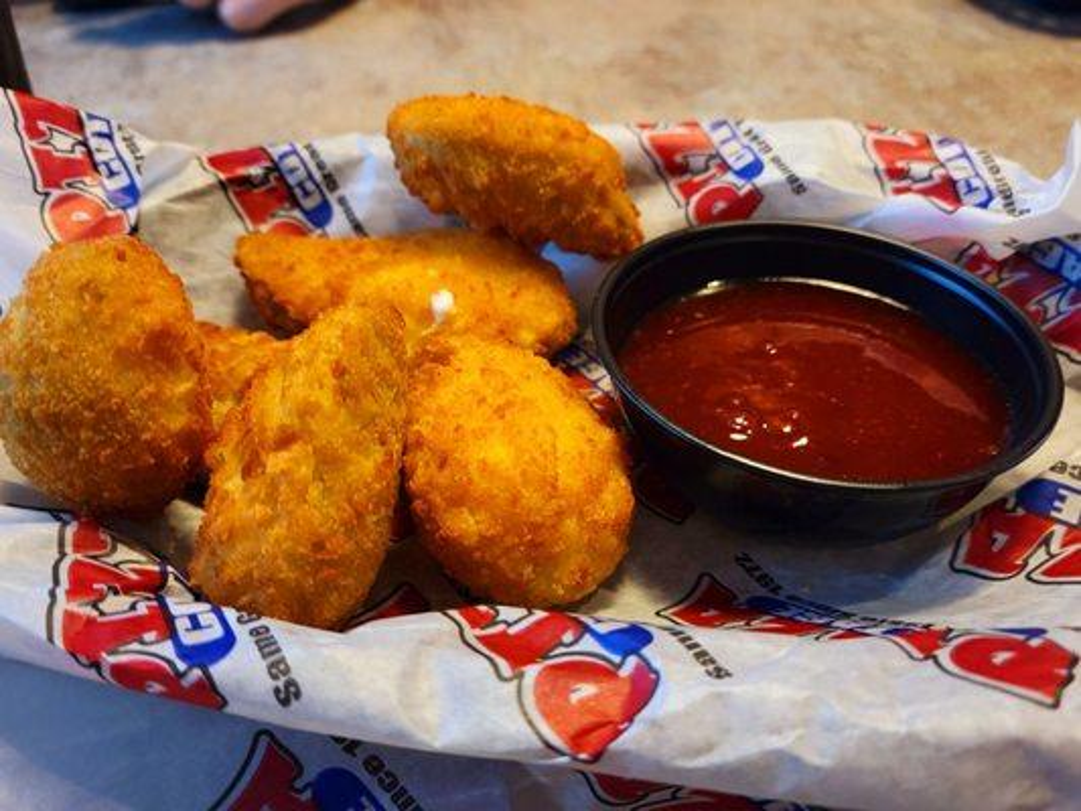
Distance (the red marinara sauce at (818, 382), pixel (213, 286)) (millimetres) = 113
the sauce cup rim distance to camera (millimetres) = 245
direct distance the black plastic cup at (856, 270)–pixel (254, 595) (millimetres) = 120
